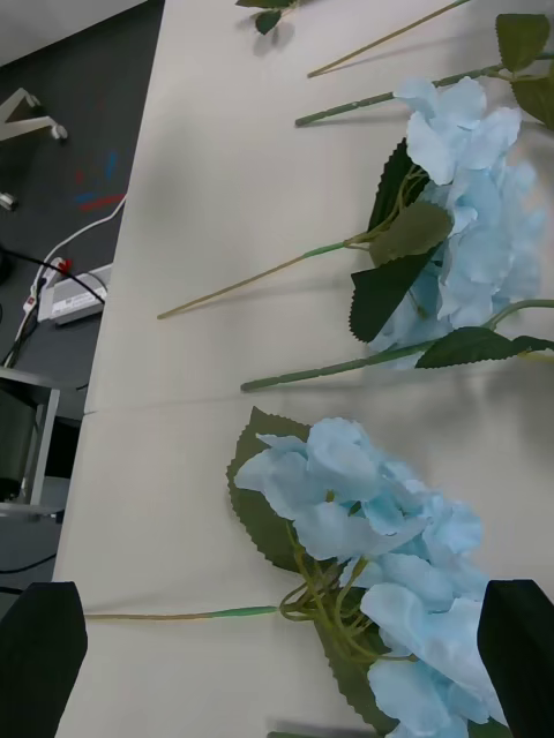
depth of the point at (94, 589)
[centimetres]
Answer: 32.2 centimetres.
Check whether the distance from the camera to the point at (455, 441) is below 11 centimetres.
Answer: Nope.
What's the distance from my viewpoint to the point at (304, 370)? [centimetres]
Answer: 32.4 centimetres.
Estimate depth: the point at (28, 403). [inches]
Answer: 24.2 inches.
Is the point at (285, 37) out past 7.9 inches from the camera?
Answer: Yep.
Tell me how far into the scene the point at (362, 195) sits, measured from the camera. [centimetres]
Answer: 36.4 centimetres.
